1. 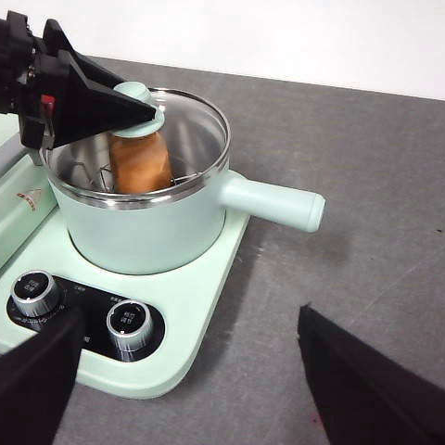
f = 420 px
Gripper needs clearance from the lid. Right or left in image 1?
Right.
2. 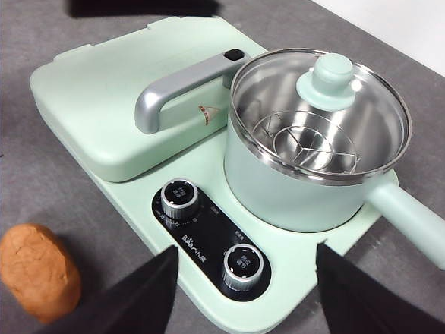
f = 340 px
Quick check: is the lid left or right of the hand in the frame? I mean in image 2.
Right.
